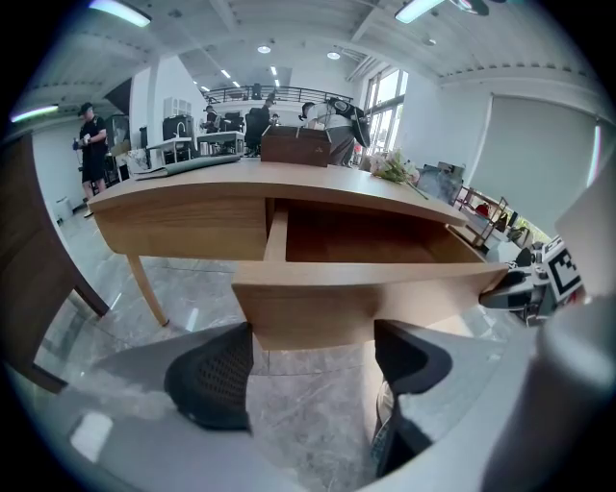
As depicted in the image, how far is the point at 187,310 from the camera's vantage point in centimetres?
40.3

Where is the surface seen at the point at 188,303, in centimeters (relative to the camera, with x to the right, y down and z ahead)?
(-46.5, 20.0, 42.6)

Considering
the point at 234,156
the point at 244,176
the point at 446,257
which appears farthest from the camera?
the point at 234,156

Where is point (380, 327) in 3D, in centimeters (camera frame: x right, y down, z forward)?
(4.2, 4.7, 7.8)

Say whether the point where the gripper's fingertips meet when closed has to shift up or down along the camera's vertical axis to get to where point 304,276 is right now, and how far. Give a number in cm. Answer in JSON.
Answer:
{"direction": "up", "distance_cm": 4.1}

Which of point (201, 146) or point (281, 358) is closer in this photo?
point (281, 358)

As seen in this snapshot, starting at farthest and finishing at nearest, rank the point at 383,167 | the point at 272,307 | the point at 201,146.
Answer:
the point at 201,146, the point at 383,167, the point at 272,307

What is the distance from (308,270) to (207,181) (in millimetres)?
149

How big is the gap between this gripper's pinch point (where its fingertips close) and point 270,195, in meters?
0.123

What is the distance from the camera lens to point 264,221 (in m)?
0.186

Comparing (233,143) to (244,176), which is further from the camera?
(233,143)

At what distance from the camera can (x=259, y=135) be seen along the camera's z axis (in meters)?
2.454

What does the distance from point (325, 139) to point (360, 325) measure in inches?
19.57

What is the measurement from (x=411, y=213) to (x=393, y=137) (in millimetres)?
4442

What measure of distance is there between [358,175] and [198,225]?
1.170 feet

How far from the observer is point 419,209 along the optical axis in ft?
0.543

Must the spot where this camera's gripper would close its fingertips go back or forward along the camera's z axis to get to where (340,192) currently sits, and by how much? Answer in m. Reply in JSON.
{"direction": "forward", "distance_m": 0.035}

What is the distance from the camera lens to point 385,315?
0.086 meters

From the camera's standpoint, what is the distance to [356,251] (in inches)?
6.92

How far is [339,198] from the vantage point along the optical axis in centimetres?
14.8

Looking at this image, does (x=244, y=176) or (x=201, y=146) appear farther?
(x=201, y=146)

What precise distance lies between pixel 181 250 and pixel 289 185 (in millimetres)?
213

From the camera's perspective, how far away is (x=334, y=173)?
28.2cm

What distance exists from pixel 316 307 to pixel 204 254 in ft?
0.721

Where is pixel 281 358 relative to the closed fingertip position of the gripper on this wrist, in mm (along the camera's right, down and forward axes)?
(-97, 262, 245)

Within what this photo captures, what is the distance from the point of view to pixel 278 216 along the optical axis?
6.07 inches

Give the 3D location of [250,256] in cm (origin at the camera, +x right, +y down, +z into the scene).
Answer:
(-9.7, 1.0, 21.8)
